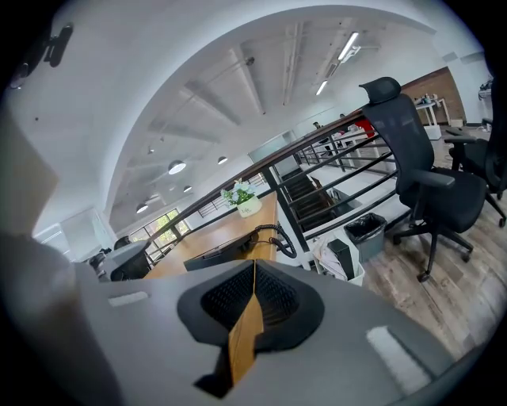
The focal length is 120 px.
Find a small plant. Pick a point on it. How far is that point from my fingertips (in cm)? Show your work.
Where the fingertips would meet: pixel (248, 256), depth ≈ 10.7 cm
Small plant: pixel (243, 190), depth ≈ 53.9 cm
Ahead = object depth - fingertip depth = 53.9 - 10.7 = 43.2 cm
Right of the fingertips ≈ -4.7 cm
Down from the fingertips ≈ -9.7 cm
Distance = √(ahead² + right² + down²) = √(43.2² + (-4.7)² + (-9.7)²) = 44.5 cm
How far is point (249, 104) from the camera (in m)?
4.215
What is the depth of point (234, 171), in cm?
685.1
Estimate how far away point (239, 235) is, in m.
0.454
